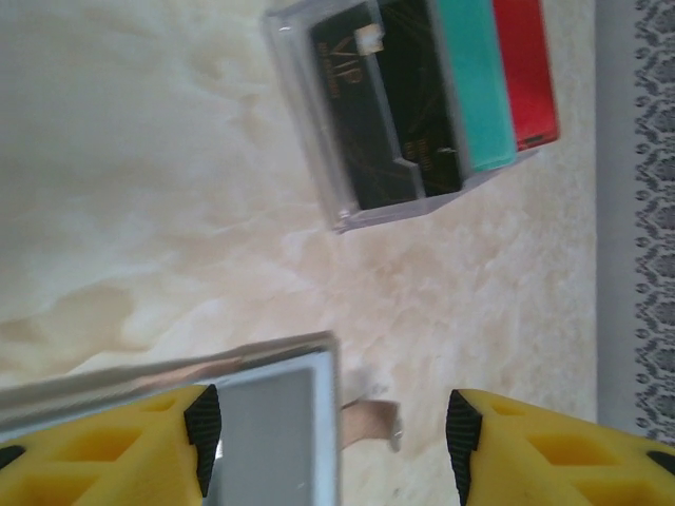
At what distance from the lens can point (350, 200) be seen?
21.5 cm

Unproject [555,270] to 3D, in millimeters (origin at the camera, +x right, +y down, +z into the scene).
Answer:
(238, 15, 436)

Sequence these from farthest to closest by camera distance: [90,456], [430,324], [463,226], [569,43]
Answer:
1. [569,43]
2. [463,226]
3. [430,324]
4. [90,456]

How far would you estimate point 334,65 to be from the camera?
0.630 feet

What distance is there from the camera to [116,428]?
0.231 feet

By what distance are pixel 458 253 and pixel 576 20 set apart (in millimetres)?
378

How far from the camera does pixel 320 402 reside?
19.8cm

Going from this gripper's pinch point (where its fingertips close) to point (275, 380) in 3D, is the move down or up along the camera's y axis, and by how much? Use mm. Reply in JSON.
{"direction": "down", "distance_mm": 19}

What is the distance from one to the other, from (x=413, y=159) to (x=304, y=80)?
6.5 centimetres

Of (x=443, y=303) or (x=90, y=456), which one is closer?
(x=90, y=456)

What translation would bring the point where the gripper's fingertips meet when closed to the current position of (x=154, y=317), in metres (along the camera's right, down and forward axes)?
(-0.066, -0.012, 0.059)

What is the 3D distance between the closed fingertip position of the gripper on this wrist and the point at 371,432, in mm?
157

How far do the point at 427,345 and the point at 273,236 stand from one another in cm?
14.1

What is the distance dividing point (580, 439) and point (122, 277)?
0.460ft

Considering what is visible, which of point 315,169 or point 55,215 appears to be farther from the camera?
point 315,169

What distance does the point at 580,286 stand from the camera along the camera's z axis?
492 millimetres

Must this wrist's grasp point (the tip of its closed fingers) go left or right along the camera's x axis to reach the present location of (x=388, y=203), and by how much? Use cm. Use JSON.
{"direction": "right", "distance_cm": 2.8}

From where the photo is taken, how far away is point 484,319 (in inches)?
12.93

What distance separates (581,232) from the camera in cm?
49.4

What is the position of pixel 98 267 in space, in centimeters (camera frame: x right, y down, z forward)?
(-7.9, 0.4, 14.0)

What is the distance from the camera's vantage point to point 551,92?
8.57 inches

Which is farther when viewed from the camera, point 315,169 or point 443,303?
point 443,303

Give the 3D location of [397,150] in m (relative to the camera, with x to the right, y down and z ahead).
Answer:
(0.031, -0.050, 0.195)

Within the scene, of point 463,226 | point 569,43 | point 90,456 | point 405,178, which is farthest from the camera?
point 569,43

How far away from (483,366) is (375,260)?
0.156 metres

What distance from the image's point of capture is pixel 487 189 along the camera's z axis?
0.329 m

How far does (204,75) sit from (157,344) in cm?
10.7
